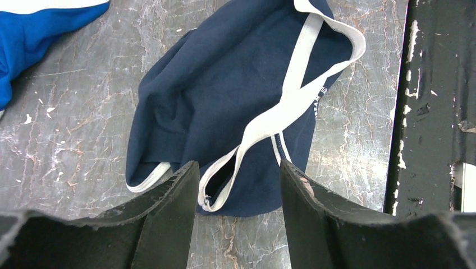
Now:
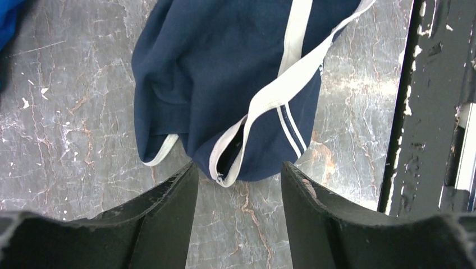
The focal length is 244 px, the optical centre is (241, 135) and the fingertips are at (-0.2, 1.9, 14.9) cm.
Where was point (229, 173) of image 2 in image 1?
[217, 199]
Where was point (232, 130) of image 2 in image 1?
[226, 157]
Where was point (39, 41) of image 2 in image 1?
[61, 67]
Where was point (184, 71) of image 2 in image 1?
[187, 101]
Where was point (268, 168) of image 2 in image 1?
[258, 203]
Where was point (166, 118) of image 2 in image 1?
[162, 145]
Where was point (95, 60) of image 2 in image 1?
[106, 88]
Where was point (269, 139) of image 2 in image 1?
[262, 171]
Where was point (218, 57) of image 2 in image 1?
[221, 92]
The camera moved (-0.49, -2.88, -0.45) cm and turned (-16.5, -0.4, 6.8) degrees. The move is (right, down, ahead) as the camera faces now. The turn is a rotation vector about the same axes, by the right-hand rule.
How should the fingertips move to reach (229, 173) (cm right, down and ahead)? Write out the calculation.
Match in image 1: (217, 199)
Lens distortion: small
With the camera's turn undone = (217, 199) rotated by (16.5, 0.4, -6.8) degrees = (223, 130)
Parallax in y = 130 - 173 = -43 px
Pixels from centre = 130 - 135 = -5 px
Depth = (focal length * move down - pixels from centre * move ahead) / parallax = (244 * (-2.88) - (-5) * (-0.45)) / (-43) = (-702.72 - 2.25) / (-43) = -704.97 / (-43) = 16.4 cm
Right of the camera = (x - centre x) * depth / focal length = (229 - 241) * 16.4 / 244 = -0.8 cm
Down from the camera = (y - centre y) * depth / focal length = (173 - 135) * 16.4 / 244 = 2.6 cm
Offset = (right, down, depth) - fingertips = (-0.8, 2.6, 16.4) - (-0.2, 1.9, 14.9) = (-0.6, 0.7, 1.5) cm
Would the fingertips close on that exact spot? maybe
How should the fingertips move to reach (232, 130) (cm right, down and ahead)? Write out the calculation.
Match in image 1: (226, 157)
Lens distortion: small
With the camera's turn undone = (226, 157) rotated by (16.5, 0.4, -6.8) degrees = (226, 88)
Parallax in y = 88 - 130 = -42 px
Pixels from centre = 88 - 135 = -47 px
Depth = (focal length * move down - pixels from centre * move ahead) / parallax = (244 * (-2.88) - (-47) * (-0.45)) / (-42) = (-702.72 - 21.15) / (-42) = -723.87 / (-42) = 17.2 cm
Right of the camera = (x - centre x) * depth / focal length = (232 - 241) * 17.2 / 244 = -0.6 cm
Down from the camera = (y - centre y) * depth / focal length = (130 - 135) * 17.2 / 244 = -0.4 cm
Offset = (right, down, depth) - fingertips = (-0.6, -0.4, 17.2) - (-0.2, 1.9, 14.9) = (-0.4, -2.3, 2.3) cm
Would the fingertips close on that exact spot? no
